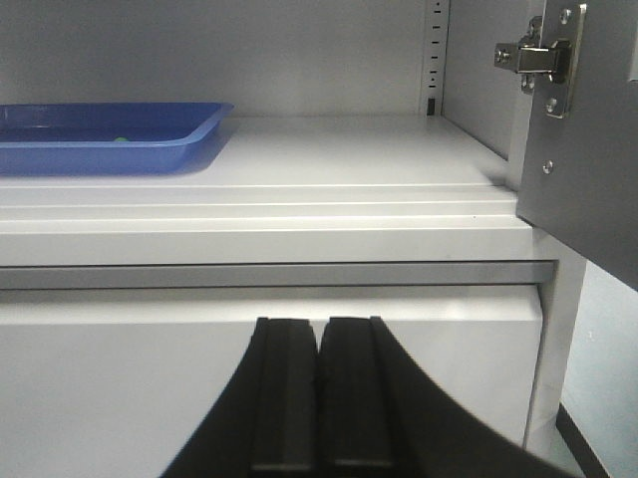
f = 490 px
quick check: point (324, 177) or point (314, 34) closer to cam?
Point (324, 177), I think.

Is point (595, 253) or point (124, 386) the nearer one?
Point (595, 253) is nearer.

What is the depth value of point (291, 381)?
Depth: 8.9cm.

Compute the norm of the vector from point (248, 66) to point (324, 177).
My estimate is 35.8cm.

